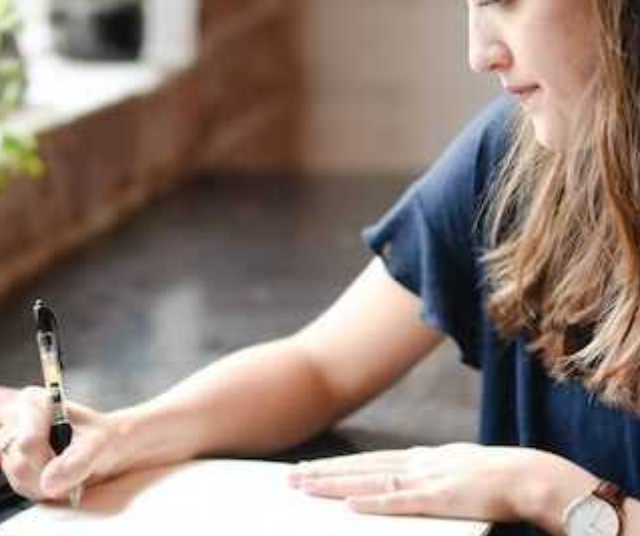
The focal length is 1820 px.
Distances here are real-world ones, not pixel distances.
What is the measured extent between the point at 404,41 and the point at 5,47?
127 centimetres

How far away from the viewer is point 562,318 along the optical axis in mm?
1489

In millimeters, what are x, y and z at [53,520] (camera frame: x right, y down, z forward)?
(-201, 191, 1366)

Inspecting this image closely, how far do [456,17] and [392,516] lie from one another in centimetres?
226

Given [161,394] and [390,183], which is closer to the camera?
[161,394]

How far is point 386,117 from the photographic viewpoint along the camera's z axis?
3.61 meters

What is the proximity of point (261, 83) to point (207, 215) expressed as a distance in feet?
2.61

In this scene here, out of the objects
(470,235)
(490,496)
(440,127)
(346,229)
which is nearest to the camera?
(490,496)

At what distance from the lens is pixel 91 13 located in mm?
2817

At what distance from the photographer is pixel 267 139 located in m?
3.55

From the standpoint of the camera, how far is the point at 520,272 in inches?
60.3

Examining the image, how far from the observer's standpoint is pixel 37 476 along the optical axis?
1.40 m

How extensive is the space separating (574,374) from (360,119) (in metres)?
2.17

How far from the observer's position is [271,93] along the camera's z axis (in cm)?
353

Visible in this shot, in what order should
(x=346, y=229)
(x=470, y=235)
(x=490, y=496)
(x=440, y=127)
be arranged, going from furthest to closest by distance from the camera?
1. (x=440, y=127)
2. (x=346, y=229)
3. (x=470, y=235)
4. (x=490, y=496)

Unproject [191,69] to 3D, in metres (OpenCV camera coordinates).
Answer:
(-0.21, -0.33, 3.00)

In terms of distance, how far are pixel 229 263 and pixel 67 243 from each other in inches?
10.5

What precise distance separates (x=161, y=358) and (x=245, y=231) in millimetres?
684

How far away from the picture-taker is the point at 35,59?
2.86 meters

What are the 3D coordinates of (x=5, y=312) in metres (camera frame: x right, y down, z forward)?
(-0.37, 0.05, 2.14)

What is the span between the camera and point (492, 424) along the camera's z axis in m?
1.61

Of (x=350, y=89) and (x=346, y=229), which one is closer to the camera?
(x=346, y=229)
